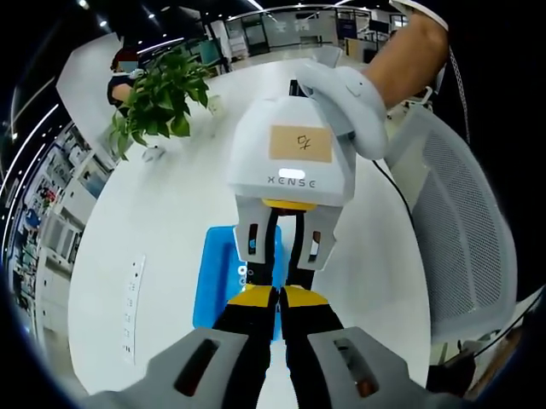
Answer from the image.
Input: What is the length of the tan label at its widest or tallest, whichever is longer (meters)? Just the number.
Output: 0.025
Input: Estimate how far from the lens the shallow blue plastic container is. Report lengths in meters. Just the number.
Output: 0.271
